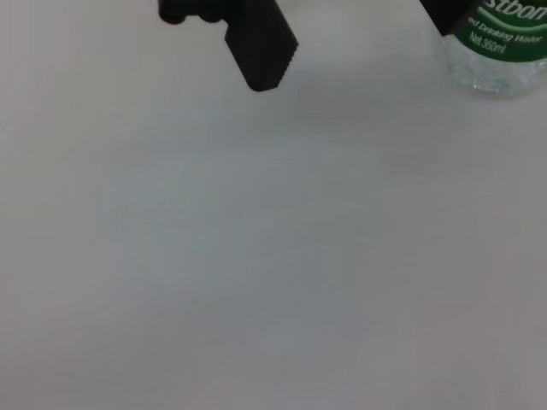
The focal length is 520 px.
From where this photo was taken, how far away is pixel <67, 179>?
I'd estimate 25.9 centimetres.
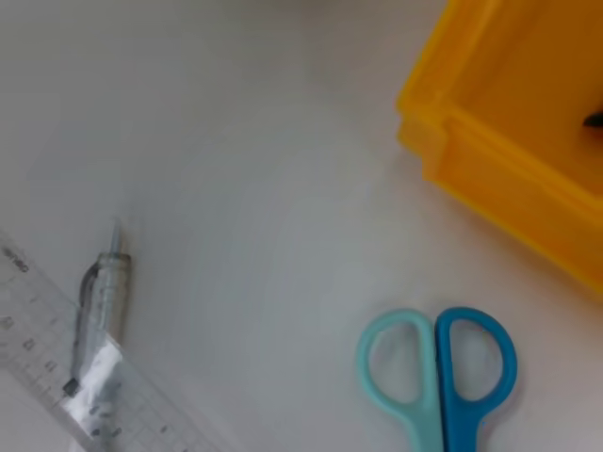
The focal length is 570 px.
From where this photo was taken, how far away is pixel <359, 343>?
I'd estimate 19.8 centimetres.
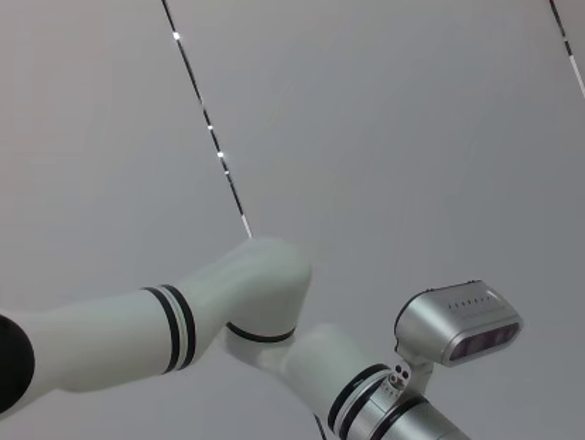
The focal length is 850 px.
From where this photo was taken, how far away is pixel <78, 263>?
I'd estimate 86.6 centimetres.
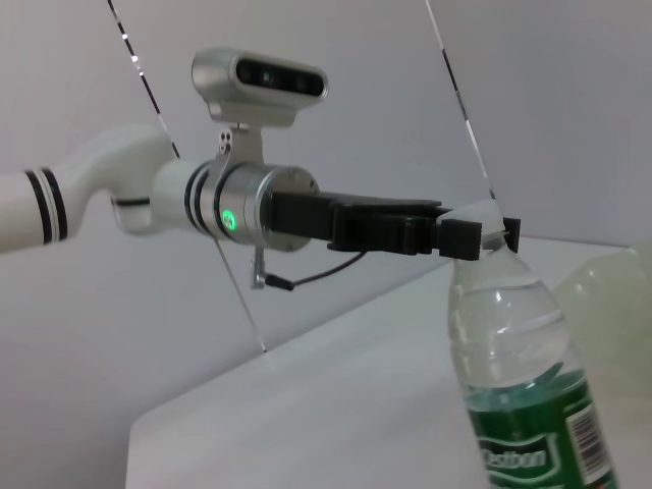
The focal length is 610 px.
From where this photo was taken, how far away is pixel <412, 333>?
I'd estimate 71.8 centimetres.
